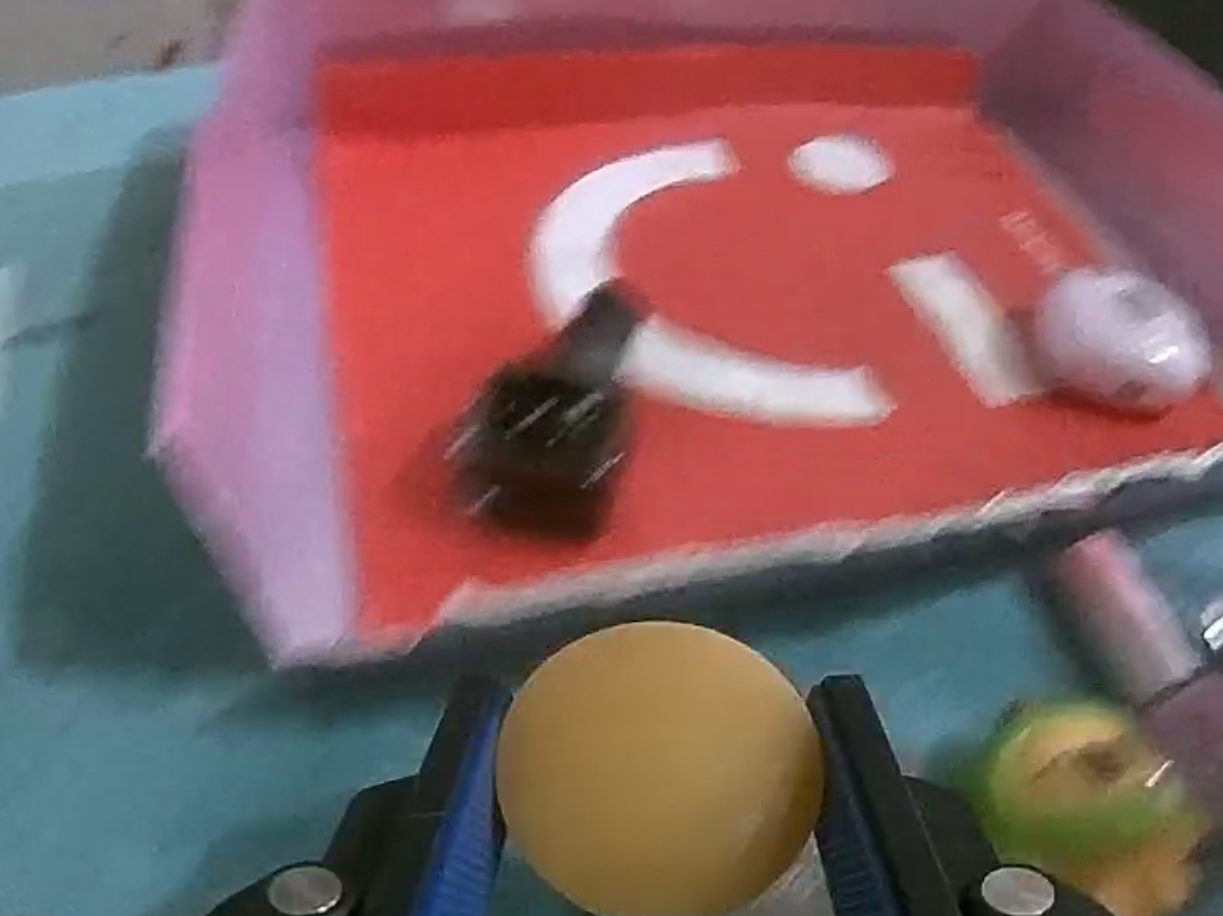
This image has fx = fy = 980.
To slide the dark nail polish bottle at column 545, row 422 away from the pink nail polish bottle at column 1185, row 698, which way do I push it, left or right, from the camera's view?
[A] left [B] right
[A]
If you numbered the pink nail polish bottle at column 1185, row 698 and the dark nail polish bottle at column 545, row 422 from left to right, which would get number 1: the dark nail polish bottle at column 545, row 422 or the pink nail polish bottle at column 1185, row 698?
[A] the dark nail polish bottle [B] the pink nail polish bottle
[A]
